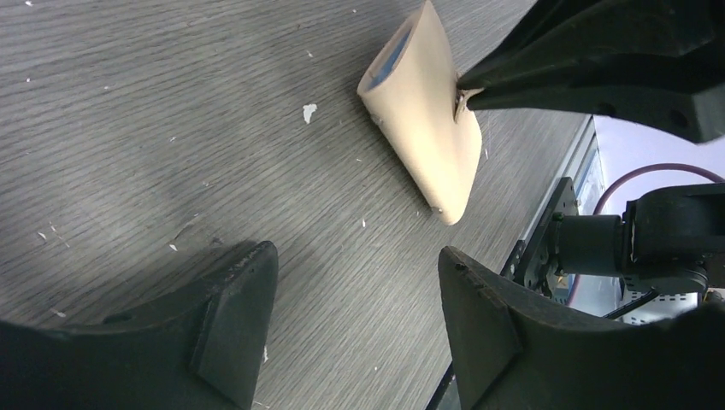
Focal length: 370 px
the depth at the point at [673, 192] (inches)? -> 12.7
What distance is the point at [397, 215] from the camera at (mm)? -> 214
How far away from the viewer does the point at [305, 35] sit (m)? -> 0.169
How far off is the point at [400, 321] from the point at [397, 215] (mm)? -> 61
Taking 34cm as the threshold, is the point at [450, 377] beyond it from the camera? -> nope
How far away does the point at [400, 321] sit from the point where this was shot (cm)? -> 21.4
